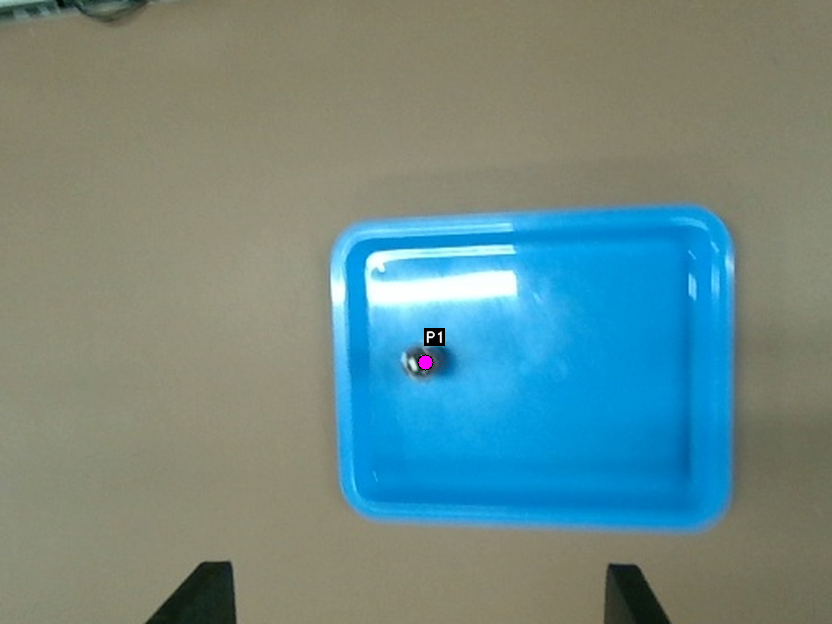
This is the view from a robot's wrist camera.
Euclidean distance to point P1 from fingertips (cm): 37.4
